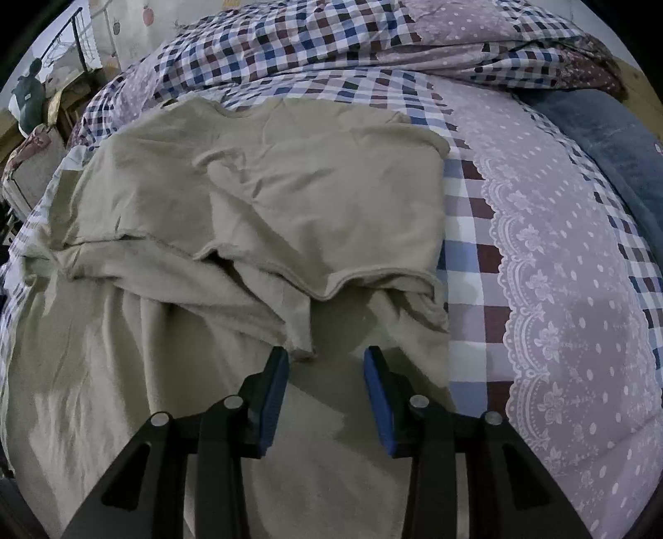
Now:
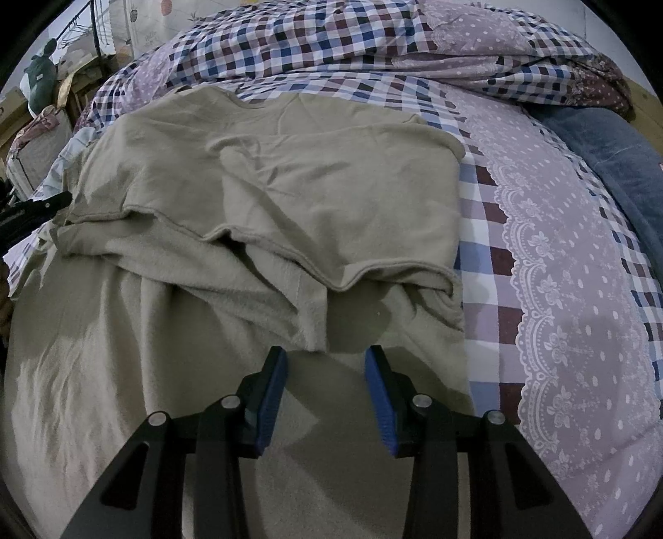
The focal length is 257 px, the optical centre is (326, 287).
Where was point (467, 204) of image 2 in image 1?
[453, 201]
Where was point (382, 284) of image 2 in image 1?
[366, 290]
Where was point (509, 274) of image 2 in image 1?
[496, 271]
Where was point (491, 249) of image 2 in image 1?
[478, 246]
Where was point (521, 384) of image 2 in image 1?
[509, 383]
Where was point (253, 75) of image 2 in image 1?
[239, 80]
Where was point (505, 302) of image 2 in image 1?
[491, 301]
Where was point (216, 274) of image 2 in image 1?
[209, 291]
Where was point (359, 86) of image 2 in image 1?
[344, 85]
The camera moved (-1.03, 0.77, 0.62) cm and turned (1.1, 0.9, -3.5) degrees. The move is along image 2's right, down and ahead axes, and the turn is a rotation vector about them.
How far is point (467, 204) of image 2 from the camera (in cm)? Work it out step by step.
In image 1: (453, 201)
Lens distortion: too large to triangulate
Estimated depth ≈ 17.2 cm
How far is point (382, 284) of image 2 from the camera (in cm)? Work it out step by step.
In image 1: (366, 290)
Lens distortion: small
With the camera's turn undone = (366, 290) rotated by (-1.1, -0.9, 3.5) degrees = (361, 297)
Shift in x = 361 - 382 = -21 px
Pixels from centre = 361 - 326 = 35 px
Depth = (focal length * move right - pixels from centre * move ahead) / shift = (257 * (-1.03) - 35 * 0.62) / (-21) = (-264.71 - 21.7) / (-21) = -286.41 / (-21) = 13.6 cm
